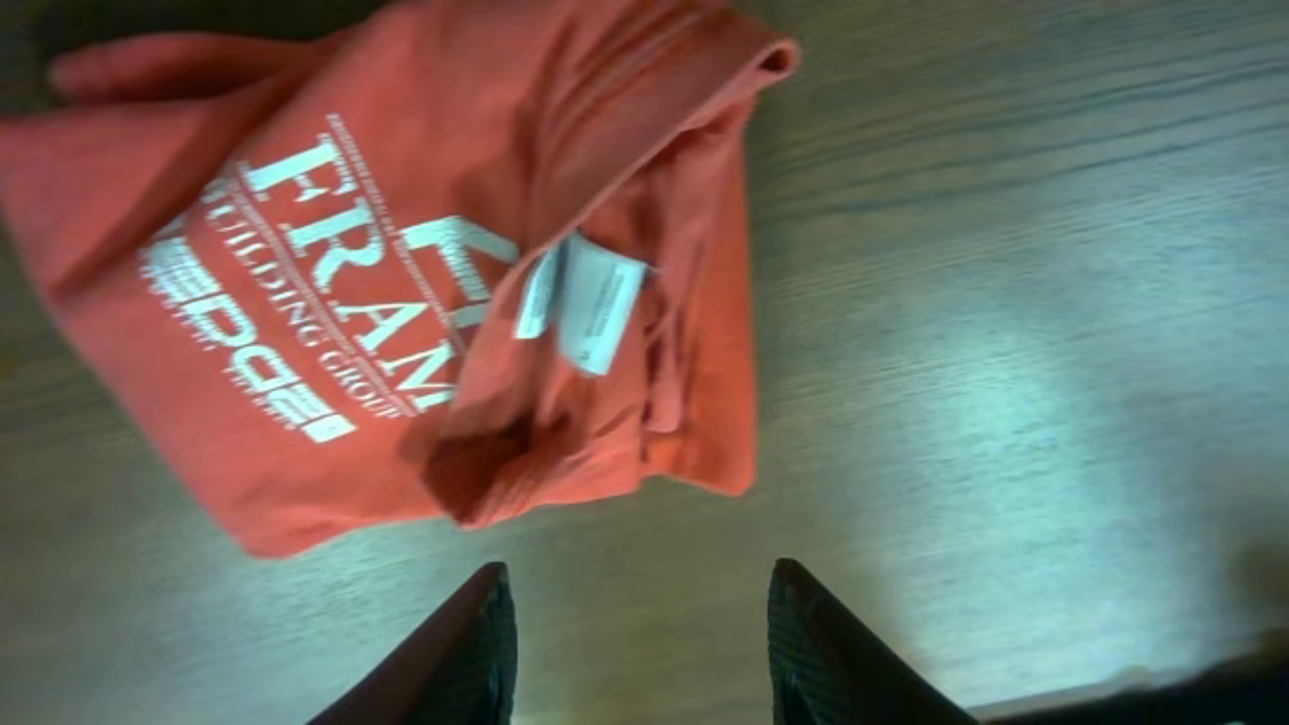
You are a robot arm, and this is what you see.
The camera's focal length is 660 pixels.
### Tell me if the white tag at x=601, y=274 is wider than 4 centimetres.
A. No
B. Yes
A

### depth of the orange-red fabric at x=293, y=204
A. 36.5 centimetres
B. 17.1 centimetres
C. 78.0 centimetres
B

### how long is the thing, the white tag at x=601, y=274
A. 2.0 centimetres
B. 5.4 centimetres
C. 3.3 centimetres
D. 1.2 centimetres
C

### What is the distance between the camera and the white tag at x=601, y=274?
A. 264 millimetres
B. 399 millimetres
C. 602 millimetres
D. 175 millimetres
D

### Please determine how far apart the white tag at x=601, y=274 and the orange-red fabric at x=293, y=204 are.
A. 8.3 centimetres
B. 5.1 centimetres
A

